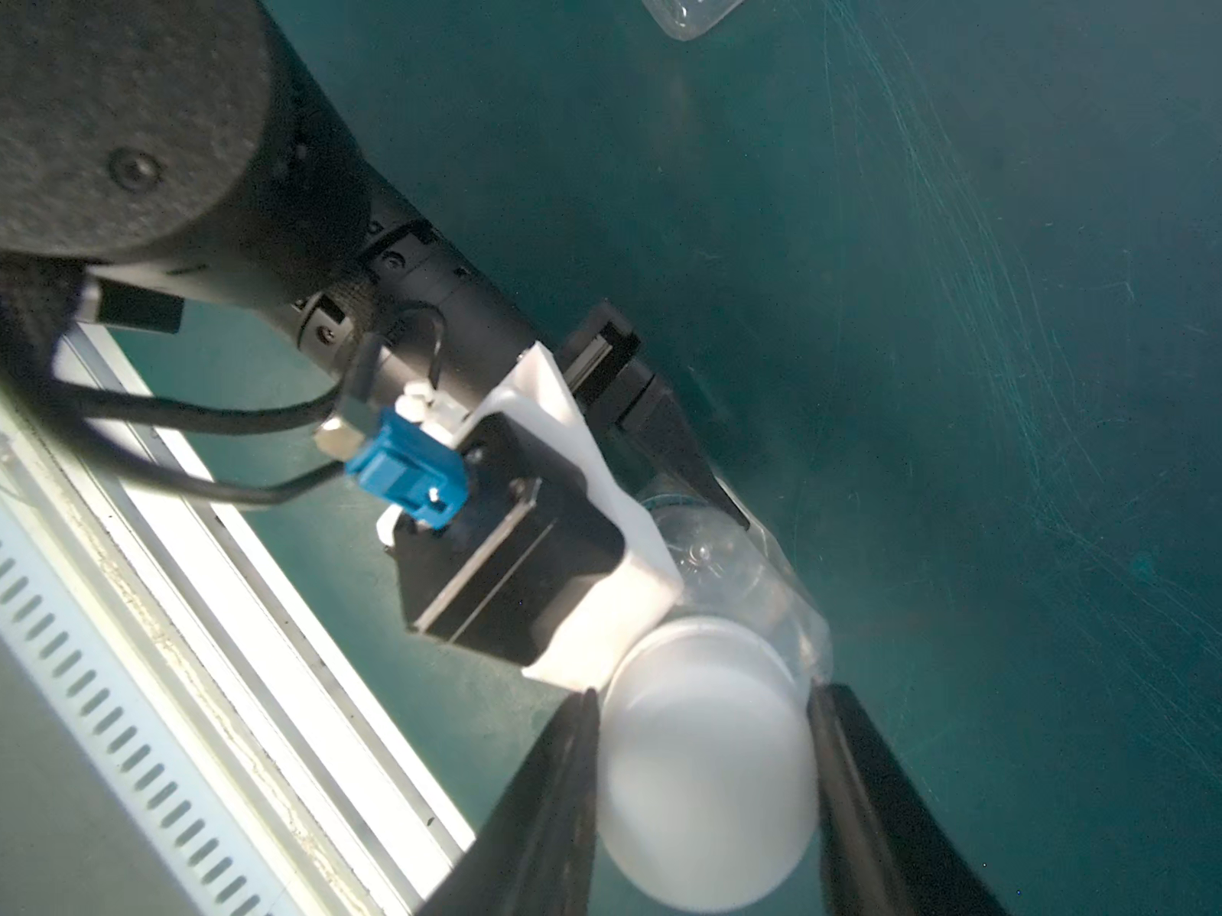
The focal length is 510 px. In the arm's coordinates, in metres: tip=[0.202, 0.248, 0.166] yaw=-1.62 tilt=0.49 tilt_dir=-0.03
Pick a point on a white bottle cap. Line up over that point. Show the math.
White bottle cap: at (703, 762)
Spot straight below the gripper: (690, 724)
Offset right in the image ~ 0.003 m
Offset up in the image ~ -0.004 m
Image right, in the arm's axes = (cos(yaw), sin(yaw)) = (cos(-1.62), sin(-1.62)) = (-0.049, -0.999)
Image up, in the arm's axes = (-sin(yaw), cos(yaw)) = (0.999, -0.049)
Move = offset right * image right + offset up * image up = 0.003 * (-0.049, -0.999) + (-0.004) * (0.999, -0.049) = (-0.004, -0.003) m
Goal = tip + move = (0.202, 0.248) + (-0.004, -0.003) = (0.198, 0.245) m
Length of the move = sqrt((-0.004)**2 + (-0.003)**2) = 0.005 m
Lined up before the move (within 0.02 m)? 0.005 < 0.02, so yes
